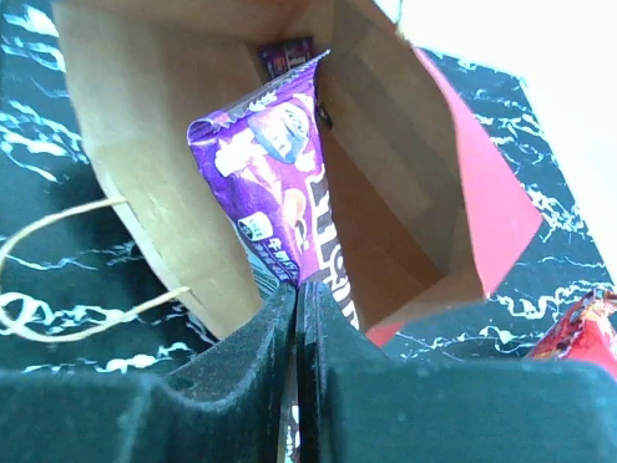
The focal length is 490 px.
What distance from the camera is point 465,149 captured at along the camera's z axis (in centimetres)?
21.7

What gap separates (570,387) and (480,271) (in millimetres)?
186

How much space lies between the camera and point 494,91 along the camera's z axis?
0.729m

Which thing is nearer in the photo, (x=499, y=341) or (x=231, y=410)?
(x=231, y=410)

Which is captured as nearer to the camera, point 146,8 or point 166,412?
point 166,412

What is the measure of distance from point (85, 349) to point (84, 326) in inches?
0.58

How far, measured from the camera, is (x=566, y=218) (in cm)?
65.8

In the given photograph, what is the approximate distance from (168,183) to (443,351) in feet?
0.932

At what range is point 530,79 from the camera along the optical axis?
2.603 feet

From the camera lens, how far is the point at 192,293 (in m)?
0.300

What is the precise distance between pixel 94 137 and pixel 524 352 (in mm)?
441

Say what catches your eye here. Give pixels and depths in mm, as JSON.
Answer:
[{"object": "looped handle", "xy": [51, 269], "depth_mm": 327}, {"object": "purple packet", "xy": [269, 169], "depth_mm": 132}]

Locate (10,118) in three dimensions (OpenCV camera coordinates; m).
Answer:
(-0.217, -0.082, 0.362)

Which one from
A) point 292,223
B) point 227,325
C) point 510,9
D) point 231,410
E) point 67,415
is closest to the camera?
point 67,415

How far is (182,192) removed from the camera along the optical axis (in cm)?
34.4

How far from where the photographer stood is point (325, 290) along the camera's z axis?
134 millimetres

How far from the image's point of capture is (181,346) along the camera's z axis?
0.341 meters

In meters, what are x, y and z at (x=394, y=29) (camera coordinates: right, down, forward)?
(0.038, -0.090, 0.217)
